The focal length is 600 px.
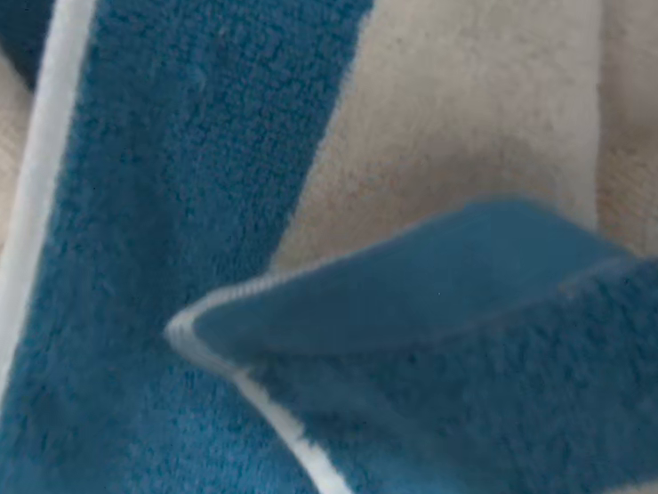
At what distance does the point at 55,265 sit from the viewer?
0.09 meters

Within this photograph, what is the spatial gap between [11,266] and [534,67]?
0.298 feet

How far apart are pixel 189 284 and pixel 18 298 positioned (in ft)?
0.10

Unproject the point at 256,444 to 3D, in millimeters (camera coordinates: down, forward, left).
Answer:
(39, 128, 16)

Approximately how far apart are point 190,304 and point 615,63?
85 millimetres

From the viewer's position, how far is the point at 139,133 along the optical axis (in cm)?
9.7

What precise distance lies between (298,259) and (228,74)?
3.5 cm

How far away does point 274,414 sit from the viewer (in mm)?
117

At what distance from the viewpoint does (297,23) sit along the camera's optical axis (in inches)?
3.92

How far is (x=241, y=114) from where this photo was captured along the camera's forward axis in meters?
0.10

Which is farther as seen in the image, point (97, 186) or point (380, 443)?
point (380, 443)

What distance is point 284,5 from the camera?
0.10 meters

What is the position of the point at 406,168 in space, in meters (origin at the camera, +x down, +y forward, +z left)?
(-0.013, 0.109, -0.013)

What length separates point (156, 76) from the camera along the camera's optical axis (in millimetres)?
96

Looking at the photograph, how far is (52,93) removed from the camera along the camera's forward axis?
8.8 cm

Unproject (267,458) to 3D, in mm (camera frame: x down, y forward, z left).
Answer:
(42, 129, 14)

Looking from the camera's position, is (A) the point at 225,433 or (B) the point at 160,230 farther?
(A) the point at 225,433

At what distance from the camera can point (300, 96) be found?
0.344ft

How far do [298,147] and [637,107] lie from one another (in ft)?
0.20

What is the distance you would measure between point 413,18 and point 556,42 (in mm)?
24
